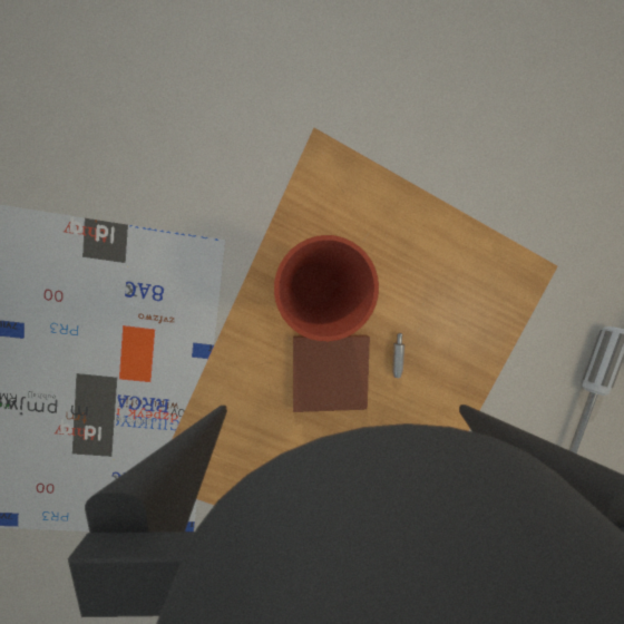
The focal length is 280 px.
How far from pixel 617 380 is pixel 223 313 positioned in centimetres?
42.9

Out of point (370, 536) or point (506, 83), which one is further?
point (506, 83)

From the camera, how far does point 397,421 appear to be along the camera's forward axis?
28.9 cm

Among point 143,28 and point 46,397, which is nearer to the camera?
point 143,28

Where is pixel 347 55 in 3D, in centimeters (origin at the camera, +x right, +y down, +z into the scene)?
(3.0, -22.2, 24.2)

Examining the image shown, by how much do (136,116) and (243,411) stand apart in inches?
10.81

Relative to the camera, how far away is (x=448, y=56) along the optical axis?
0.250m

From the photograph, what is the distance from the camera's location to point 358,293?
20.3 centimetres

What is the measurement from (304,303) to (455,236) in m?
0.159

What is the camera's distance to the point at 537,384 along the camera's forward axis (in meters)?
0.300

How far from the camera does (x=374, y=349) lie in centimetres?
27.7

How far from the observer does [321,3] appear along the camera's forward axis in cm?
23.6

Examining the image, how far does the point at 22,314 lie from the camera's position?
244mm

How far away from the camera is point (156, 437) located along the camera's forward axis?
0.268 metres

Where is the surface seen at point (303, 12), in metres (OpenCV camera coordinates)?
(-0.007, -0.251, 0.235)

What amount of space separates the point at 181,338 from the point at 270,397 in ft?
0.330

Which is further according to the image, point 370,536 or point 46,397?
point 46,397
